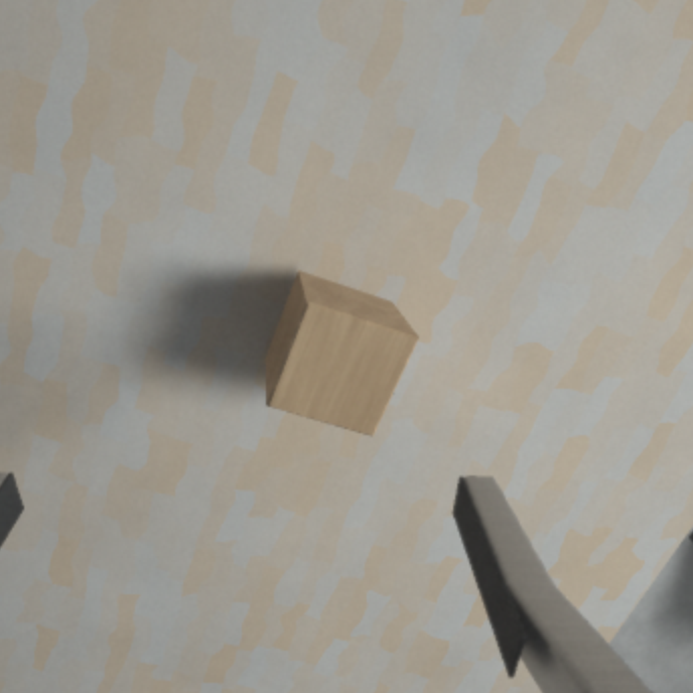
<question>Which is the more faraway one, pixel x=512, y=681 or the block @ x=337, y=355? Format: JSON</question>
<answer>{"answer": "pixel x=512, y=681"}</answer>
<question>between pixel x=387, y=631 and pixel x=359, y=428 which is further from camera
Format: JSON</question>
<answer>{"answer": "pixel x=387, y=631"}</answer>
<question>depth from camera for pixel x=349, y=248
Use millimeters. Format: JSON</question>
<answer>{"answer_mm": 182}</answer>
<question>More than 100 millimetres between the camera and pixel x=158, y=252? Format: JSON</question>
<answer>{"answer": true}</answer>
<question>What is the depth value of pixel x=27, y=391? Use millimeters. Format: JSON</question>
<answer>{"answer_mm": 183}</answer>
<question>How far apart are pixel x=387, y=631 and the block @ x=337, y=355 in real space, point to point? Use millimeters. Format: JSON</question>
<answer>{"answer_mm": 171}</answer>
